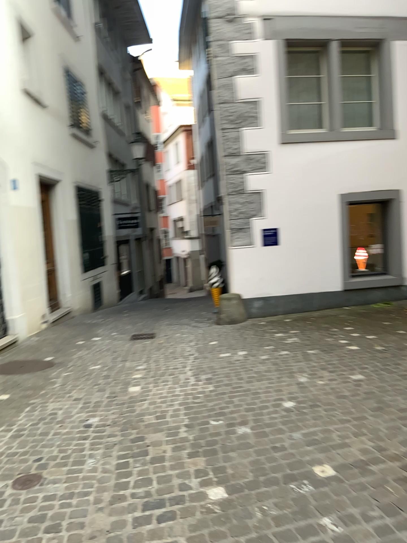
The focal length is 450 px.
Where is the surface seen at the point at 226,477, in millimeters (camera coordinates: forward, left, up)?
(2449, -131, -1143)

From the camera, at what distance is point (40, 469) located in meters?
2.74

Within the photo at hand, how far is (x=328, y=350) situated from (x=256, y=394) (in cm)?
137

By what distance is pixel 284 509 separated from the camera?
2123mm

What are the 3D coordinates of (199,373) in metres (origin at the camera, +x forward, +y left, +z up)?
(4.41, 0.03, -1.05)

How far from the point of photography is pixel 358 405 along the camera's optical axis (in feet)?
10.5

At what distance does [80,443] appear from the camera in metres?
3.06

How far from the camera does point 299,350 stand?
4848 mm

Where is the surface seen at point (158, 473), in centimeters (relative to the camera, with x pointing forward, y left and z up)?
(258, 25, -118)

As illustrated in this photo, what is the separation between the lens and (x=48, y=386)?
14.4ft

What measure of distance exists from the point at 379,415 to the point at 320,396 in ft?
1.71

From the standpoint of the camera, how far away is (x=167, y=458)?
108 inches

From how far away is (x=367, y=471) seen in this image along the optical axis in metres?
2.36

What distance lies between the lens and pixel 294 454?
2607 millimetres

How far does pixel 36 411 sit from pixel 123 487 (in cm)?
158
